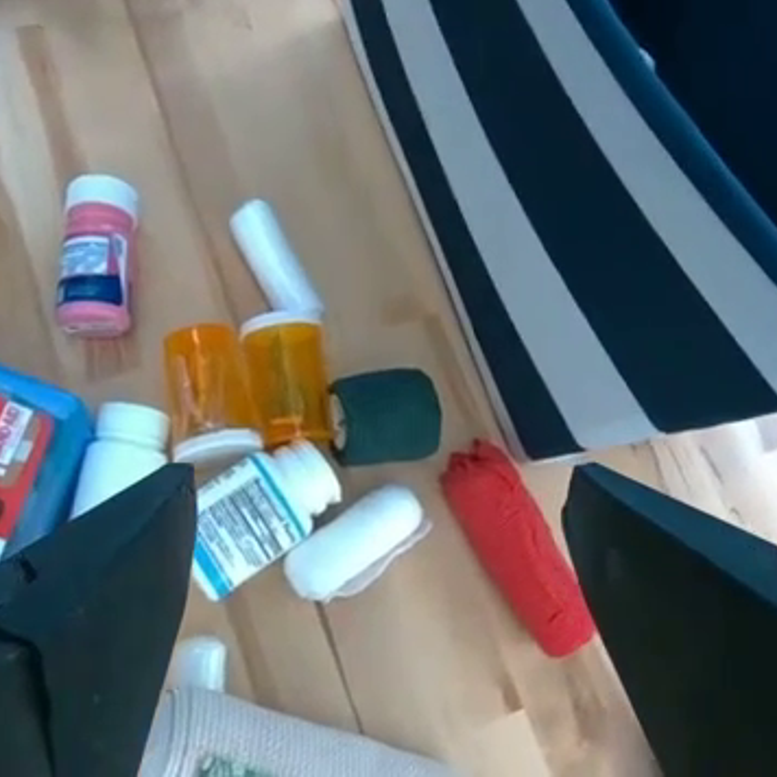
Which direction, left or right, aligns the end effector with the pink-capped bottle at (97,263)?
Left

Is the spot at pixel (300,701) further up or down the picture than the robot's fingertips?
Down

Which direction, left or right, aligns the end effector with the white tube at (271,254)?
Left

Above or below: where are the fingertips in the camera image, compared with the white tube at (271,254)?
Below

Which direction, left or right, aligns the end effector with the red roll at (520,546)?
Right

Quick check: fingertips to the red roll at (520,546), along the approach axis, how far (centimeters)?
Around 22.7 centimeters

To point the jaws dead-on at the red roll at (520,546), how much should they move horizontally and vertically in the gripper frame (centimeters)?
Right by 8.9 centimeters / down by 15.7 centimeters

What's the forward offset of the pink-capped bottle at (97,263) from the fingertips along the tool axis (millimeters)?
Around 268 millimeters

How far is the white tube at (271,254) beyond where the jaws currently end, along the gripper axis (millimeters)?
Around 311 millimeters

